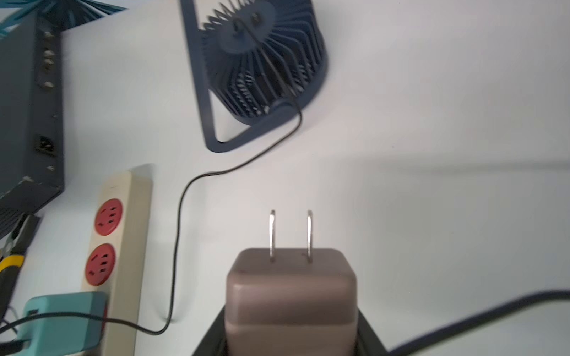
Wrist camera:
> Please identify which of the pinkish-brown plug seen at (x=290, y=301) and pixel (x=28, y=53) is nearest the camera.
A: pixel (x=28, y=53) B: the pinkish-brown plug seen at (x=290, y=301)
B: the pinkish-brown plug seen at (x=290, y=301)
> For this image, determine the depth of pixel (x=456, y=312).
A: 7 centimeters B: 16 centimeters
B: 16 centimeters
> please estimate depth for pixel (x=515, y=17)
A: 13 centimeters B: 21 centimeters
B: 21 centimeters
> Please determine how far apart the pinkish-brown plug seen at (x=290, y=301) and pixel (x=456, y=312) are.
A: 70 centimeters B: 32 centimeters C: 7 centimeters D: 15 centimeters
D: 15 centimeters
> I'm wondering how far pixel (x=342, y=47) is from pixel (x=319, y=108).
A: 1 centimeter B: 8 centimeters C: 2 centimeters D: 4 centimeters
B: 8 centimeters
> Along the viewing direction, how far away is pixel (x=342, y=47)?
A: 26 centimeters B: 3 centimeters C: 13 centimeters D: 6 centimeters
A: 26 centimeters
